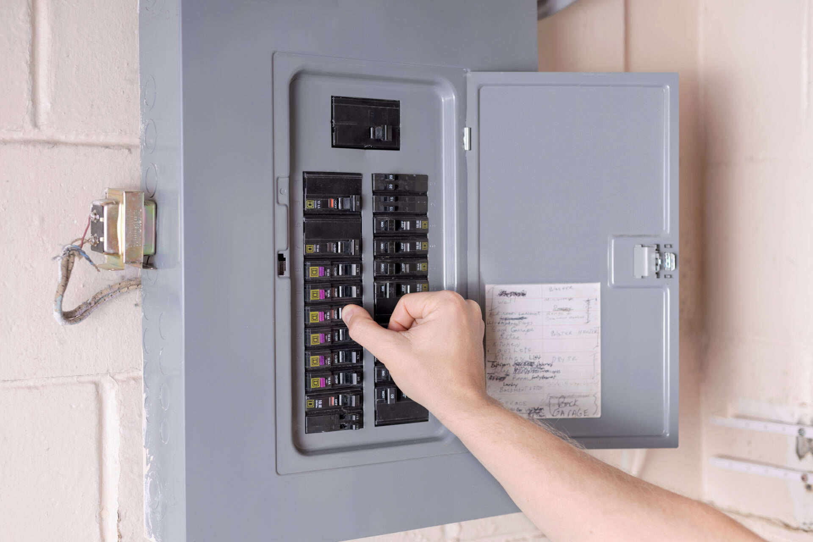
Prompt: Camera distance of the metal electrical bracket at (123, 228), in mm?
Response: 718

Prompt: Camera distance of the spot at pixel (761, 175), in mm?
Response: 964

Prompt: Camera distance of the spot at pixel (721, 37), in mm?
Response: 996

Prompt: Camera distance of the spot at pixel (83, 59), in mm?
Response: 781

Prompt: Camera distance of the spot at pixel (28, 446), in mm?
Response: 763

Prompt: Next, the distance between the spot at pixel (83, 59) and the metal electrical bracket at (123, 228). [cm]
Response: 19

